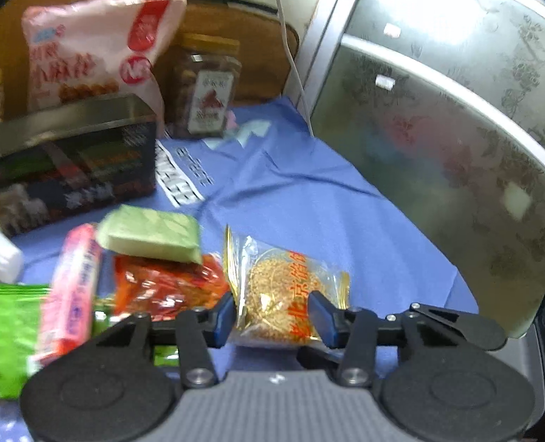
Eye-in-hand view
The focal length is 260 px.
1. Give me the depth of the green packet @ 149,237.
roughly 17.4 centimeters
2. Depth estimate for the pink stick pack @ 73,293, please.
roughly 12.5 centimeters
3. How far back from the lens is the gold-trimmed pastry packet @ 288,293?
roughly 15.2 centimeters
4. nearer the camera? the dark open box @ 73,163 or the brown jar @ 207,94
the dark open box
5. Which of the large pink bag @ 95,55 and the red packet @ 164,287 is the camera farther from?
the large pink bag
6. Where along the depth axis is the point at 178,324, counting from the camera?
roughly 8.6 centimeters
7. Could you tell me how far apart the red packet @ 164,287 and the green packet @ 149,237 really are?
roughly 3.7 centimeters
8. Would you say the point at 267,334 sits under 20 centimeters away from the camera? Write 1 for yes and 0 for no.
1
